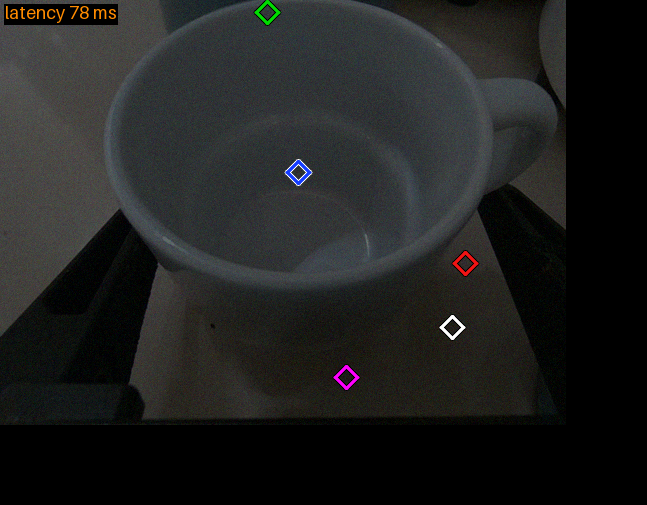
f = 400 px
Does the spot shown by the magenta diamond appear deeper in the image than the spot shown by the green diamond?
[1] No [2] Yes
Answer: [2]
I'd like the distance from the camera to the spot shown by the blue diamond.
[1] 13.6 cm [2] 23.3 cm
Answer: [1]
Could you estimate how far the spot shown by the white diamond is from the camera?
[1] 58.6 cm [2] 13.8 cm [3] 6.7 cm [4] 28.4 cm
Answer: [2]
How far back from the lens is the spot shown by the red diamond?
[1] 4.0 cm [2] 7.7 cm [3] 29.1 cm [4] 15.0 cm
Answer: [4]
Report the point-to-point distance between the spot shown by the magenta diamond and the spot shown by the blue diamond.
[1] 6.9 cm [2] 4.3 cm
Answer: [1]
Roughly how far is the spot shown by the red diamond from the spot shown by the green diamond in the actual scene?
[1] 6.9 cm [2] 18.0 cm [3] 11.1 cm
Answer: [3]
